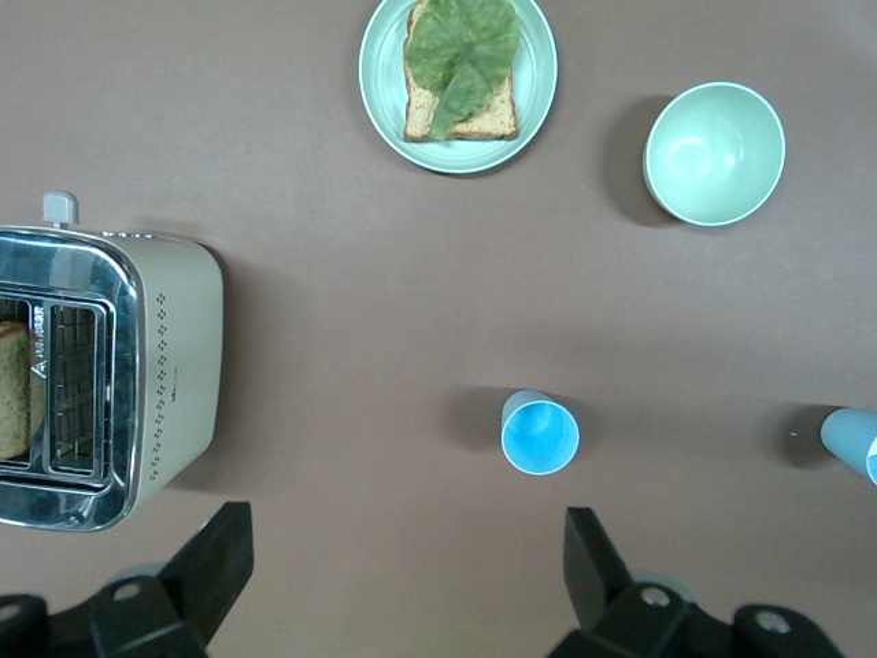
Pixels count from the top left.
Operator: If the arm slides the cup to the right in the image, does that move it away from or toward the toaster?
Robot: away from
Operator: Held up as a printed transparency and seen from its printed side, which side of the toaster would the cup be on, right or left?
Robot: right
